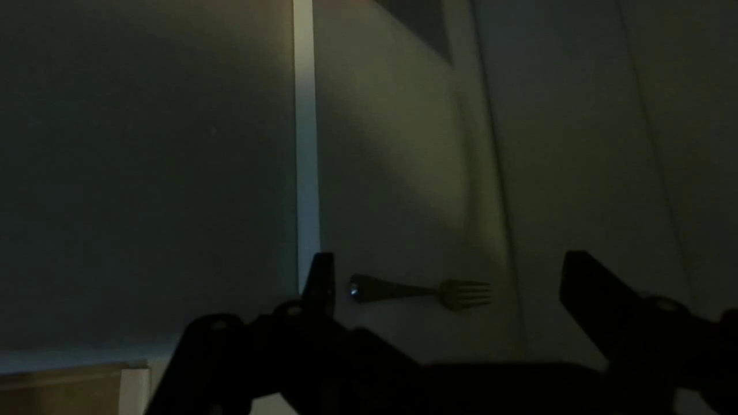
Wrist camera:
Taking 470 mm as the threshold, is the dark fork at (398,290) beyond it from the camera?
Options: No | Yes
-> No
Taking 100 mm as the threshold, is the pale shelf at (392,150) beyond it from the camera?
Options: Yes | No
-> Yes
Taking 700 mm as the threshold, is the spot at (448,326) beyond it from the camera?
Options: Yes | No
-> No
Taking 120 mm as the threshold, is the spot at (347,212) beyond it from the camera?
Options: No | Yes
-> Yes
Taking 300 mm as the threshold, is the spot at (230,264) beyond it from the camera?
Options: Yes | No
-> No
